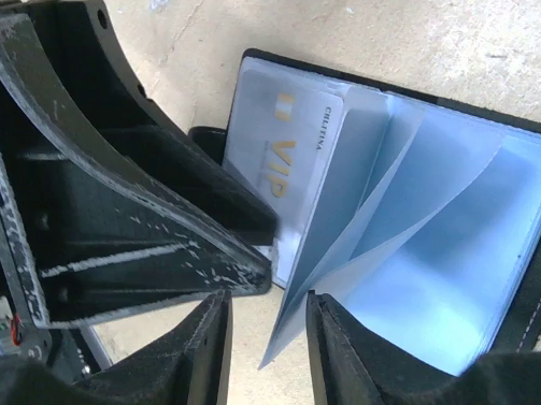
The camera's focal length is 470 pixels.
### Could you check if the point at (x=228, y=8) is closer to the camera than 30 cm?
yes

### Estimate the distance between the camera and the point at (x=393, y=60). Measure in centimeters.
In this image, the depth of the point at (x=393, y=60) is roughly 17.8 cm.

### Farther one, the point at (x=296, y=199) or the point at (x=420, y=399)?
Between the point at (x=420, y=399) and the point at (x=296, y=199), the one that lies farther from the camera is the point at (x=296, y=199).

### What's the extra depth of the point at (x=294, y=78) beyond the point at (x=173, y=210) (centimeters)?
Behind the point at (x=173, y=210), at a greater camera distance, sits the point at (x=294, y=78), by 4.5 cm.

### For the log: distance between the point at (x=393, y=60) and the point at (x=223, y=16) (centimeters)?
Measured in 3D, the distance from the point at (x=393, y=60) to the point at (x=223, y=16) is 10.1 cm.

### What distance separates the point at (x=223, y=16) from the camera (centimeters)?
As far as I can tell, the point at (x=223, y=16) is 23.7 cm from the camera.

